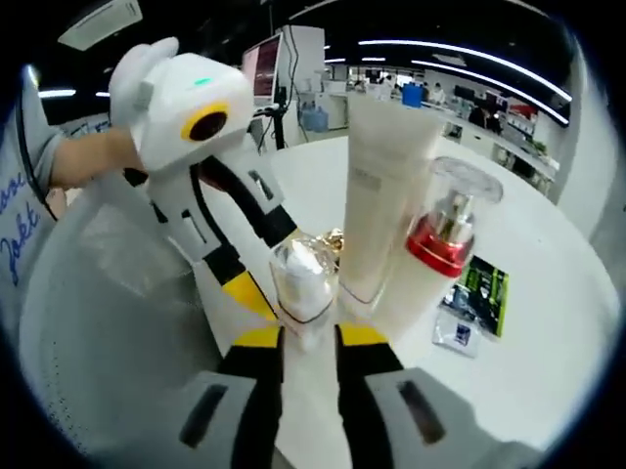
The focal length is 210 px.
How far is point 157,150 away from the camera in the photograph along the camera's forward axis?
78 mm

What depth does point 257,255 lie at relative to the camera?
0.858ft

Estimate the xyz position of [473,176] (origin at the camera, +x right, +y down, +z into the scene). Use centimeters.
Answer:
(7.7, -2.7, 7.2)

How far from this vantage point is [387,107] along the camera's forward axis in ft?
0.282

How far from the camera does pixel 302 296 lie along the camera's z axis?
3.92 inches

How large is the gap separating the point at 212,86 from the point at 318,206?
0.279 meters

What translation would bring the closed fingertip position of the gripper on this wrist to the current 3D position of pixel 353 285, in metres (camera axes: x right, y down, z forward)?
(0.024, -0.011, 0.039)

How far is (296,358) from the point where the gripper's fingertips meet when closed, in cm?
7.2

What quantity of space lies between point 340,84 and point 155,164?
3.809 meters

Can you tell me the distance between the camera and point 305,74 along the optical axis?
3.224 metres

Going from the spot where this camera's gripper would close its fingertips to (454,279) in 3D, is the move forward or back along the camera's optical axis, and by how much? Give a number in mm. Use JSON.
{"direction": "back", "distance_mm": 42}

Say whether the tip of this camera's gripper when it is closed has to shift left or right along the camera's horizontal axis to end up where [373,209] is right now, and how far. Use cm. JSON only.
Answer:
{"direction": "right", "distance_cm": 2.5}

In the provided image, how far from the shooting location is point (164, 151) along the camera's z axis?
8.1 centimetres

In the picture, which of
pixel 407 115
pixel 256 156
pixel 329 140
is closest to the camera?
pixel 407 115

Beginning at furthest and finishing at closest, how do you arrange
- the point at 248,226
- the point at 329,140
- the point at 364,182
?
the point at 329,140 → the point at 248,226 → the point at 364,182

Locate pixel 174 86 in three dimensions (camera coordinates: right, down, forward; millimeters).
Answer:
(-63, -69, 61)

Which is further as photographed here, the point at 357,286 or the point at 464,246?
the point at 357,286

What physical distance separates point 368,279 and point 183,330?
203 mm

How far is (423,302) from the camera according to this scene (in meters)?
0.105

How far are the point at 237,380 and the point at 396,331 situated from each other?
13.1 cm

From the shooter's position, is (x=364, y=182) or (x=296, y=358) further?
(x=296, y=358)

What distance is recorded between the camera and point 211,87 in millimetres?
69

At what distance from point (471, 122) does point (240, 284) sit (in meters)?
3.651

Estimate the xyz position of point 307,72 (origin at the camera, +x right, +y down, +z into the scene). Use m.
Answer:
(-0.070, -3.242, 3.210)

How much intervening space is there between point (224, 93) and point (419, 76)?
5644 mm

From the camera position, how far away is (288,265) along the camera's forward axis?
9.0 cm

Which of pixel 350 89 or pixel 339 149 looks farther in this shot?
pixel 350 89
